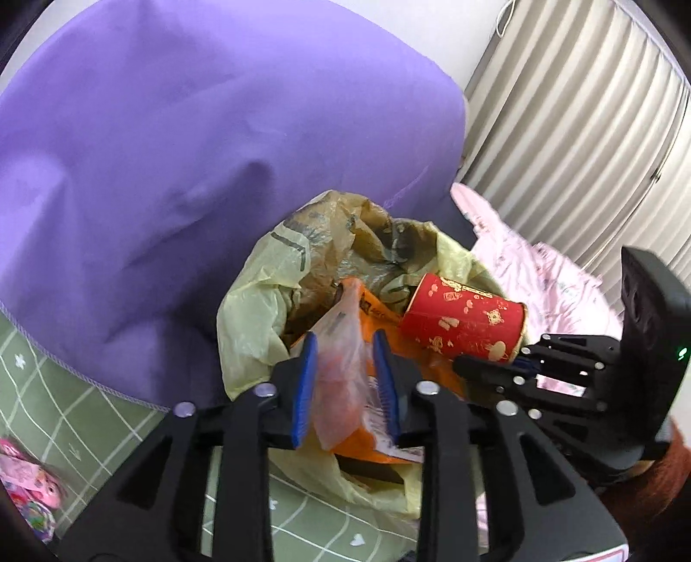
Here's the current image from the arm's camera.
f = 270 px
- the yellow plastic trash bag at [250, 311] vs the surface at [270, 220], which is further away
- The surface at [270, 220].
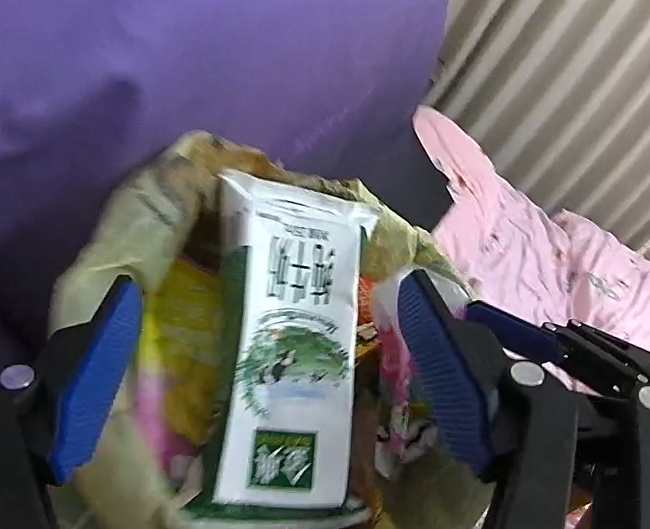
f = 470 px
- the surface at [616, 191] vs the surface at [498, 384], which is further away
- The surface at [616, 191].
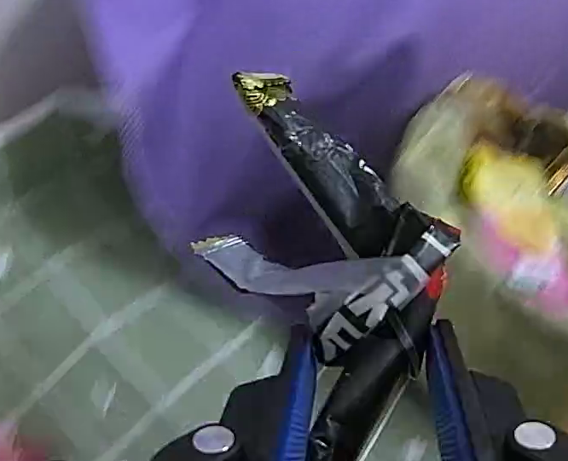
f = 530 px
- the surface at [196, 15] vs the surface at [118, 141], which is further away
- The surface at [118, 141].
